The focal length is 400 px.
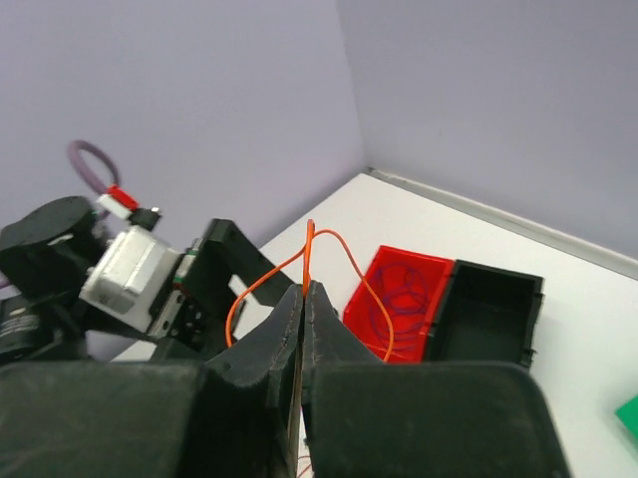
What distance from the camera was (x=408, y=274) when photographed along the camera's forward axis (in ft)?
2.105

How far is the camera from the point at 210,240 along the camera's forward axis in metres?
0.289

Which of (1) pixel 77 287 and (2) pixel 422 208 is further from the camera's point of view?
(2) pixel 422 208

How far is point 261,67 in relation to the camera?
694 mm

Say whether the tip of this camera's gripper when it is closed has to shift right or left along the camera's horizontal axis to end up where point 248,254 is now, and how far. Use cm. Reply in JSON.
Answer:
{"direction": "left", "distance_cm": 5.1}

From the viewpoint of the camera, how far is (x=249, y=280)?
0.321m

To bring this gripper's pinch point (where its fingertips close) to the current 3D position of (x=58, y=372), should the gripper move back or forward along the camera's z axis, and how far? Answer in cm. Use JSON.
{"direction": "back", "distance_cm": 11.5}

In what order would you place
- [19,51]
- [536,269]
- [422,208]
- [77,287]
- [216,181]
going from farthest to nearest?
[422,208] → [216,181] → [536,269] → [19,51] → [77,287]

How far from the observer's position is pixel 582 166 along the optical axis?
23.12 inches

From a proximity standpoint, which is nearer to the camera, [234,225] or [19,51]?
[234,225]

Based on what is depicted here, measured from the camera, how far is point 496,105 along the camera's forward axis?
24.75 inches

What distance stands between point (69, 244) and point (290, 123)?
0.579 meters

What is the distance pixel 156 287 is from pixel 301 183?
2.078 feet

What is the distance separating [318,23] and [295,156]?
0.254 m

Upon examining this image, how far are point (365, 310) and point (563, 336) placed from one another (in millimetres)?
280

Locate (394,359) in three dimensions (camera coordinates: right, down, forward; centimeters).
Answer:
(10.1, 16.2, 54.0)

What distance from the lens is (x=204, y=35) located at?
608mm

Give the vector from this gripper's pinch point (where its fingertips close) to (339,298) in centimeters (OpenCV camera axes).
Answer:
(3.7, 7.9, 53.8)

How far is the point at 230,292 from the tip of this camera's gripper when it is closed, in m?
0.192

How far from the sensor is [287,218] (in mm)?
880

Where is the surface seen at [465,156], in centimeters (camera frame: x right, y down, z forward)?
(27.4, -16.2, 74.6)

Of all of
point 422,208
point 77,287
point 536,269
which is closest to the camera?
point 77,287

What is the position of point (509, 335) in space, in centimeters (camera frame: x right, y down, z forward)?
(27.0, 13.3, 55.9)

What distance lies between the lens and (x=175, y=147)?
65.1 cm

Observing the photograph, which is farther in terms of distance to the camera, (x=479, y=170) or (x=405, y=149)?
(x=405, y=149)

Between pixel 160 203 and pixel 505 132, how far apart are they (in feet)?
1.944

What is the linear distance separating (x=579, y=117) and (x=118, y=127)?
0.665 metres
